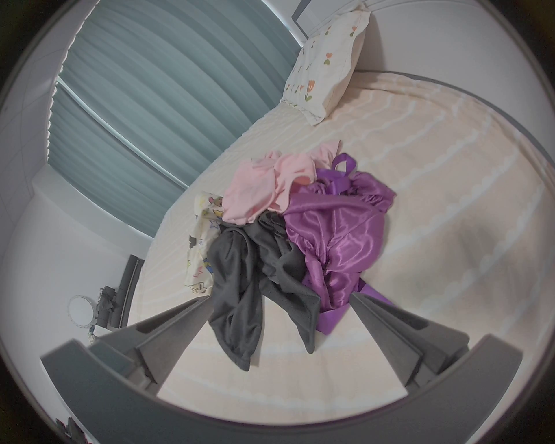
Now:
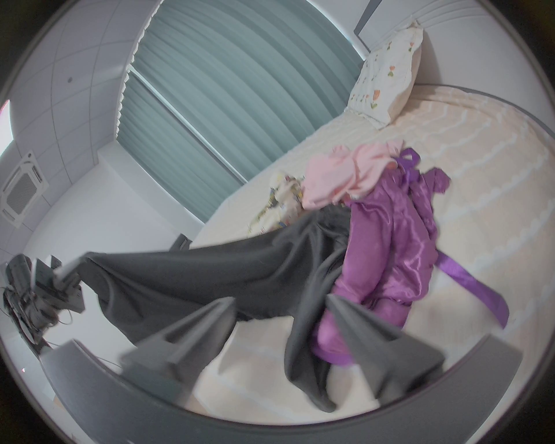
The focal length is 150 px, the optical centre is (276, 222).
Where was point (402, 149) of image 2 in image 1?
[336, 155]
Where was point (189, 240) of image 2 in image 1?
[141, 260]
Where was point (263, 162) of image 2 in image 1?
[202, 164]
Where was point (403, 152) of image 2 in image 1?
[337, 159]
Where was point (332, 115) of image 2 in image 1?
[269, 106]
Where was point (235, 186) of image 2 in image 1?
[176, 193]
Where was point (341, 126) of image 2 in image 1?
[276, 121]
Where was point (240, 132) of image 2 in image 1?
[173, 135]
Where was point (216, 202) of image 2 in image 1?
[160, 213]
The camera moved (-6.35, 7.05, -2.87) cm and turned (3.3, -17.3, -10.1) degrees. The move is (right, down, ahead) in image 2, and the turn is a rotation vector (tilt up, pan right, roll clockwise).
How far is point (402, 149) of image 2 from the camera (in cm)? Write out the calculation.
In image 1: (336, 155)
Lens distortion: too large to triangulate
Estimated depth ≈ 24.3 cm
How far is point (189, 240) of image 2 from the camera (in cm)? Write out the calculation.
In image 1: (141, 260)
Lens distortion: too large to triangulate
Estimated depth ≈ 259.6 cm
